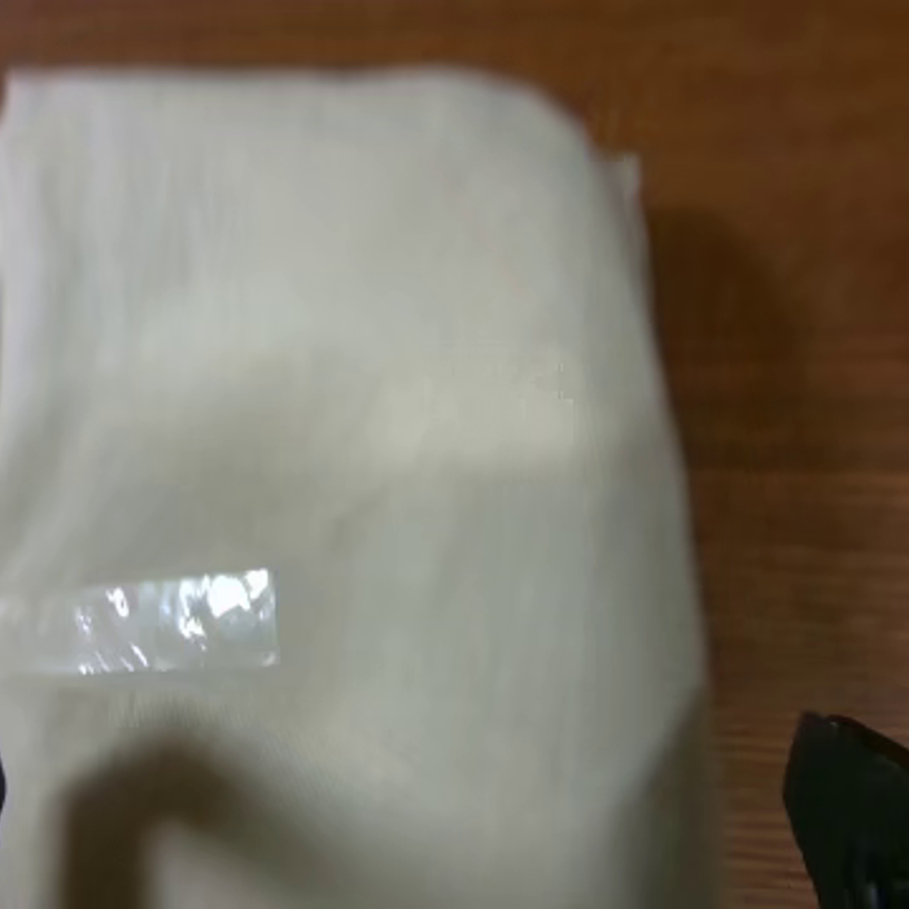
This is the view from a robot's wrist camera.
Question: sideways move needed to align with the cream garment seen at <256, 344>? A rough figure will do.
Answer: 22 millimetres to the left

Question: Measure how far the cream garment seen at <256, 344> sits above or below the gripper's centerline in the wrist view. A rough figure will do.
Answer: 37 millimetres up

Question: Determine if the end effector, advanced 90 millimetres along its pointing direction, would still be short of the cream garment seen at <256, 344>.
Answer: nope

